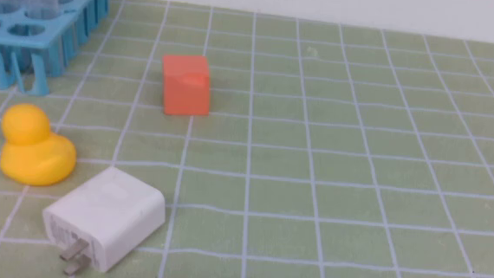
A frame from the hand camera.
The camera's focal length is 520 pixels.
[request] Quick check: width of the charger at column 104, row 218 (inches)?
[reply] 2.6
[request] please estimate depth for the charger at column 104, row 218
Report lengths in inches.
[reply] 11.9
